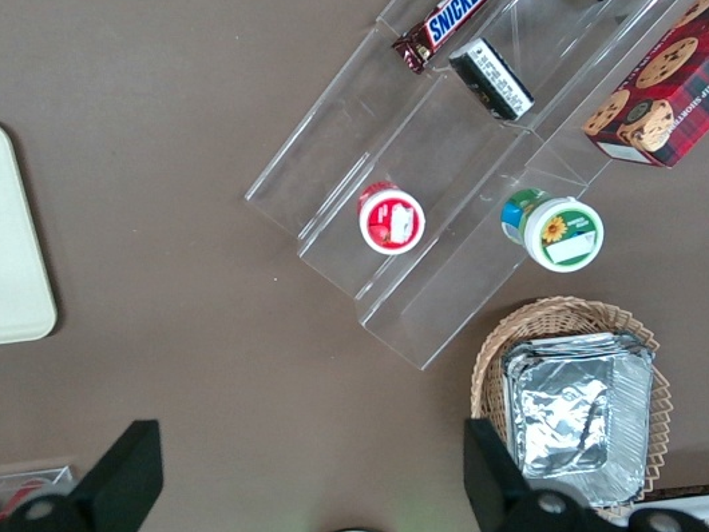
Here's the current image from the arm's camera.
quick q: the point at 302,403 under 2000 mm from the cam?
Yep.
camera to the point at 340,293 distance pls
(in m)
Around 0.633 m.
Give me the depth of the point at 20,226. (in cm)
Around 58.6 cm.
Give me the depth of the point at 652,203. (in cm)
Around 61.6 cm.
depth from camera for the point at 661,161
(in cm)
Around 37.1 cm.
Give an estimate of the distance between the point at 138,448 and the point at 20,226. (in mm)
Around 567 mm.
